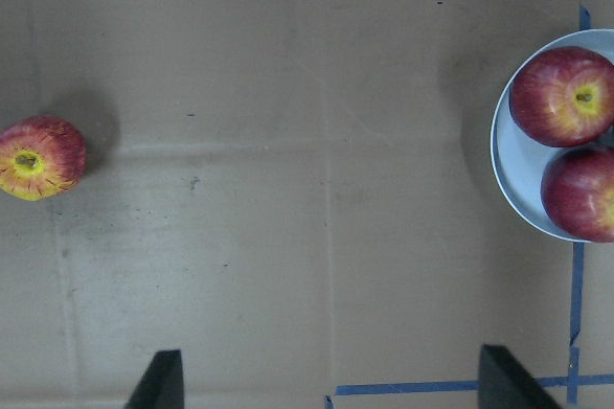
Seen in the photo, is the streaked apple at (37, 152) positioned left or right of the plate at (521, 158)?
Answer: left
If the gripper has to get closer to the plate at (521, 158), which way should it move vertically in the image, down or up?
Answer: up
With this view, which vertical direction should the gripper go to line up with the streaked apple?
Answer: up
Does a 20 cm forward stroke of the gripper carry the fingertips past the plate at (521, 158)? Write 1 for yes and 0 for no.
Answer: 0
